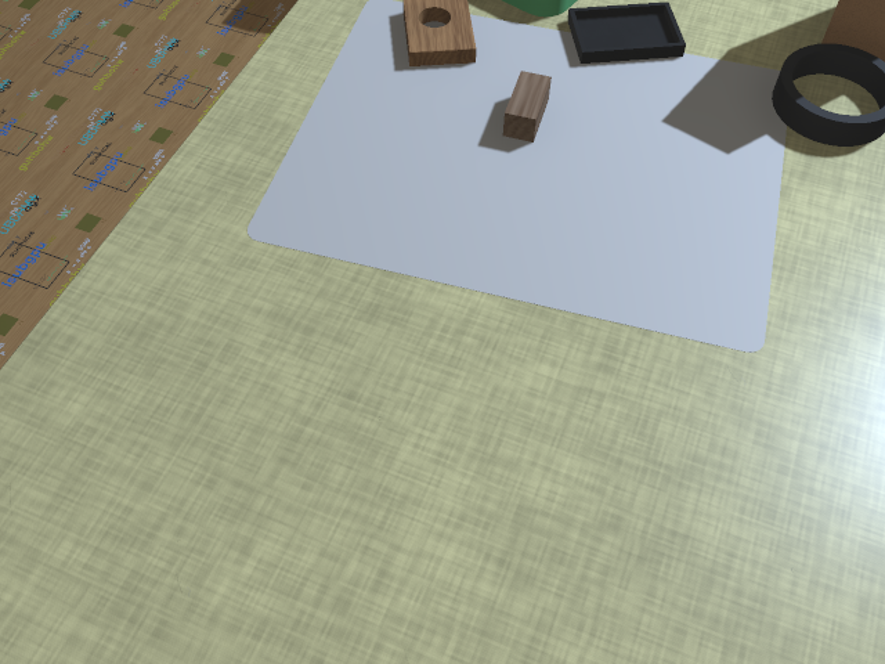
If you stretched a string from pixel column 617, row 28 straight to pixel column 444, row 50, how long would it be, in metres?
0.154 m
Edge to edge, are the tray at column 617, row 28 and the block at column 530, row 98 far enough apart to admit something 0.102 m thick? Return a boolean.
false
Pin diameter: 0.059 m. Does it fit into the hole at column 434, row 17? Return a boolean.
false
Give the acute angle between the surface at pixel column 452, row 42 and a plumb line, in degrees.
89 degrees
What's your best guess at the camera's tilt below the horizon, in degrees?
55 degrees
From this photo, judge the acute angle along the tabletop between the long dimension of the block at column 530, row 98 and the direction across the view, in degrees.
73 degrees
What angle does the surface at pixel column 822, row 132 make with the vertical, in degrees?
0 degrees
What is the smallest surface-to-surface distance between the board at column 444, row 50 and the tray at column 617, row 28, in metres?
0.085 m
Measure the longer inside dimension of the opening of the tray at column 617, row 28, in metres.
0.079 m
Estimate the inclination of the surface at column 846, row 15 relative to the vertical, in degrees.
0 degrees
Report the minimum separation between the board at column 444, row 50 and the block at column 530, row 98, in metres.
0.051 m
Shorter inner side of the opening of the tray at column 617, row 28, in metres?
0.050 m
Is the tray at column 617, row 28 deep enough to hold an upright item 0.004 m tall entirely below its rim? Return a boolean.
true
